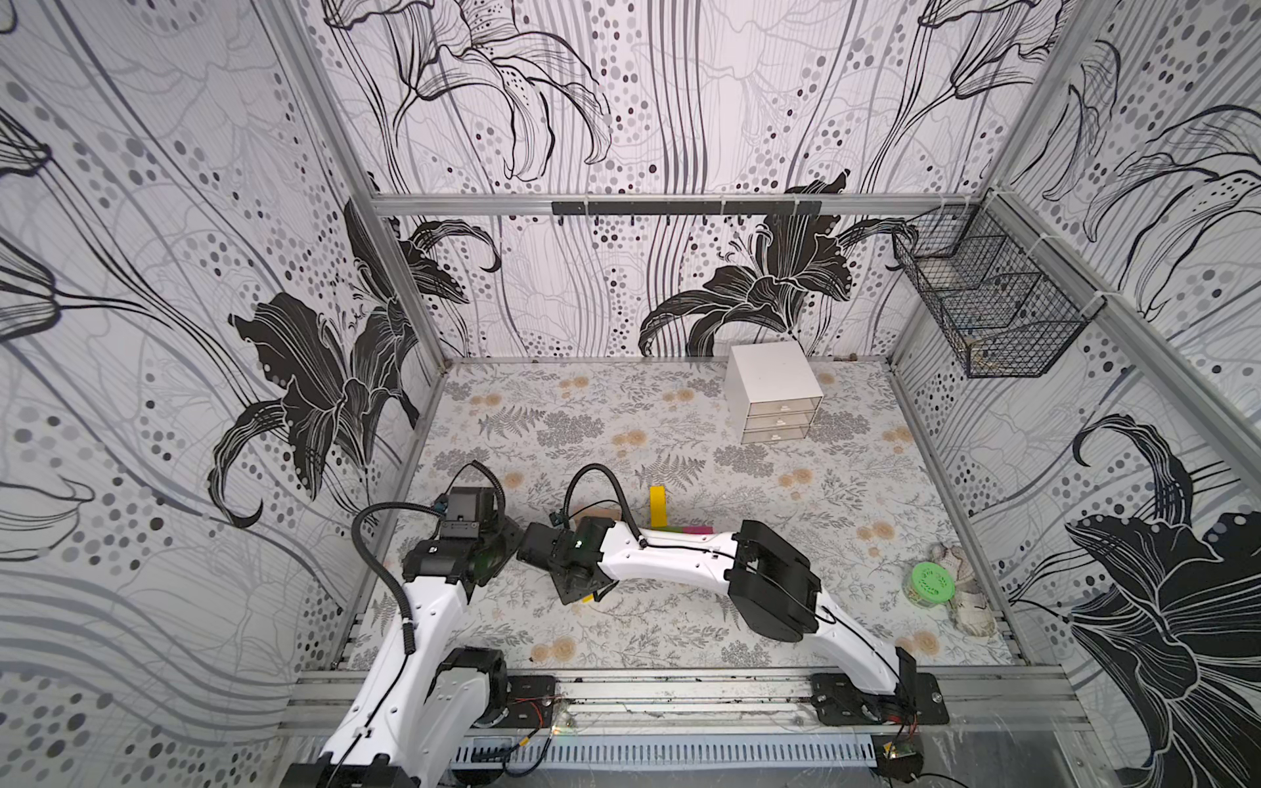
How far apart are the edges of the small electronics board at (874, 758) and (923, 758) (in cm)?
7.4
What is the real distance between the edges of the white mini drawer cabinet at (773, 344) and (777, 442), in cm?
21.7
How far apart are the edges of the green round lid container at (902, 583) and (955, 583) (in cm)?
8.4
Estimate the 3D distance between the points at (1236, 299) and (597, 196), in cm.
91.5
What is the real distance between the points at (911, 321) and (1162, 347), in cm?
56.9
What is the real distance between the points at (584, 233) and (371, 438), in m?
0.61
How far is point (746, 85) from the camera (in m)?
0.80
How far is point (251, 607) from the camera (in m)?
0.69
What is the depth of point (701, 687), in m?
0.77
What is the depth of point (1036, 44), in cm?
76.1
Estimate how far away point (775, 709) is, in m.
0.75
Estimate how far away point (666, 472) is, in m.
1.03
